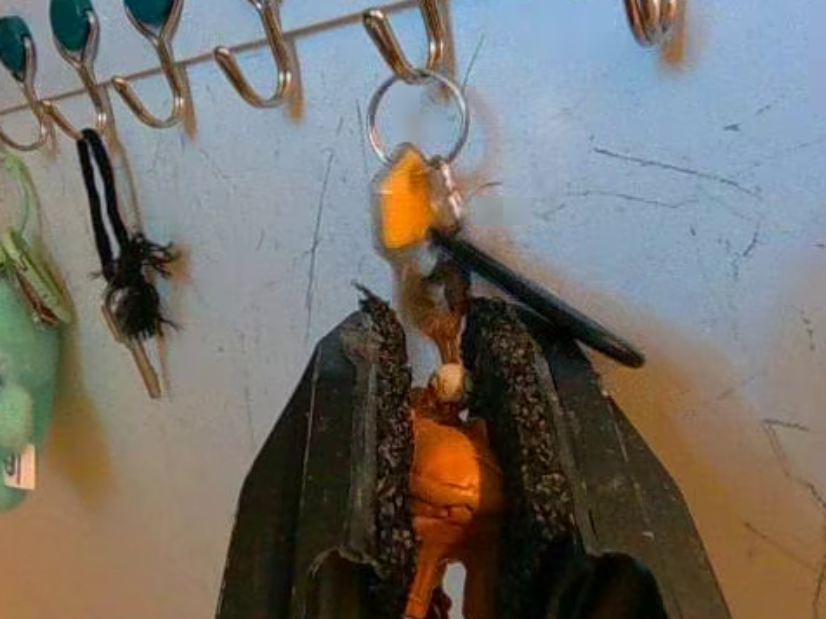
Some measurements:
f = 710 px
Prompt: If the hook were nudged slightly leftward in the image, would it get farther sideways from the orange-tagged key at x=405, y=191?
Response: No.

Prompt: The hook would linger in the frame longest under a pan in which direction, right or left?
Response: Right.

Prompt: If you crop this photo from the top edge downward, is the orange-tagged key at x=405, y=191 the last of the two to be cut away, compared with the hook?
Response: Yes.

